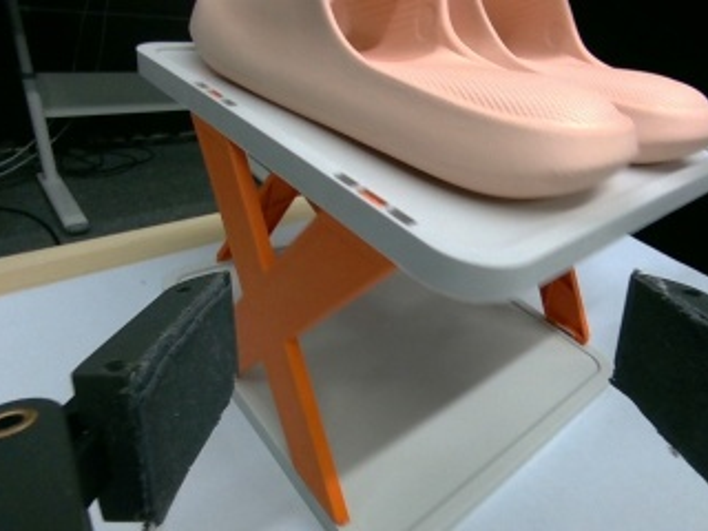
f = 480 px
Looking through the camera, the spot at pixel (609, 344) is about 381 mm away.
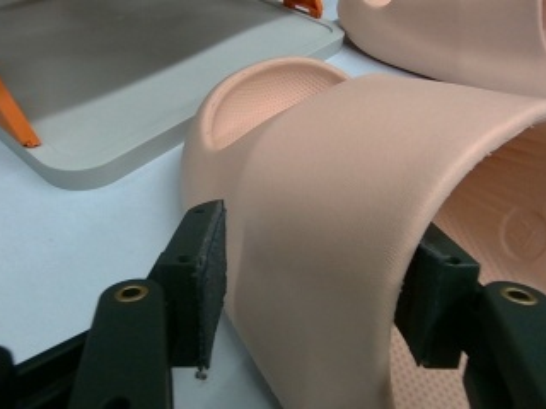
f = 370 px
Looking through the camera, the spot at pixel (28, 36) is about 233 mm away.
